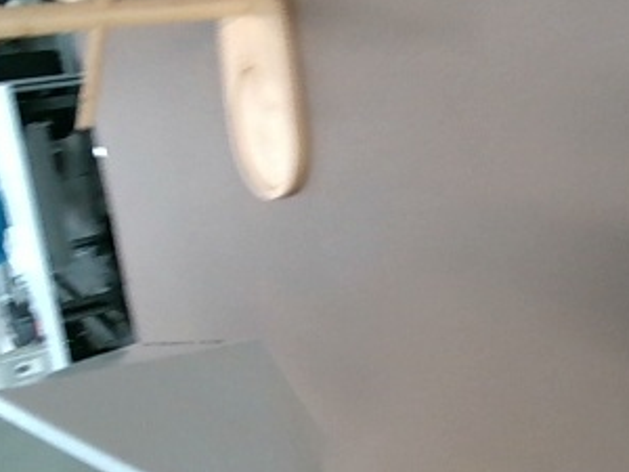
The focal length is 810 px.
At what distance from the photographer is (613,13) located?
41.2 cm

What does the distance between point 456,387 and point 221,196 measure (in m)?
0.455

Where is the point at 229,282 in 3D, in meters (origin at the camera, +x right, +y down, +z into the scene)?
(-0.106, 0.059, 1.032)

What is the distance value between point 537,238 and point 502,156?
57 millimetres

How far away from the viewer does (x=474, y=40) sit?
510mm

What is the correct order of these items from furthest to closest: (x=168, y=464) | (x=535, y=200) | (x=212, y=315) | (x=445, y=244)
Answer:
1. (x=212, y=315)
2. (x=445, y=244)
3. (x=535, y=200)
4. (x=168, y=464)

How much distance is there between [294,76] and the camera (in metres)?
0.726

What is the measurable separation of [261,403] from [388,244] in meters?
0.471

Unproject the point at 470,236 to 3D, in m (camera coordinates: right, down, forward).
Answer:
(0.109, 0.000, 0.560)

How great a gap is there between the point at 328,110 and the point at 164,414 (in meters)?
0.547

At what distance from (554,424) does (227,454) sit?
0.412 m

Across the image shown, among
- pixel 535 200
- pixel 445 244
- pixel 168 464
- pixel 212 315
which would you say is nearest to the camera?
pixel 168 464

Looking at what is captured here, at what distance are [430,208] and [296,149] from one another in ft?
0.623

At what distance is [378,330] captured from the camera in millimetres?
706

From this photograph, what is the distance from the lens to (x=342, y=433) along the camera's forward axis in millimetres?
821

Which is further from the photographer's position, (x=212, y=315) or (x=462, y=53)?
(x=212, y=315)

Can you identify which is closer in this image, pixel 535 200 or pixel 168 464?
pixel 168 464

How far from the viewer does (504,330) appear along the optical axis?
551 mm

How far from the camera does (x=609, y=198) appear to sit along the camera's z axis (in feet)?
1.454

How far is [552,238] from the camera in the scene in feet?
1.605

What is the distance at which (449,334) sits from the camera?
0.608 metres

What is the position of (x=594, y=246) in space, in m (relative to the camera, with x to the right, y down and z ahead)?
(0.162, 0.006, 0.461)
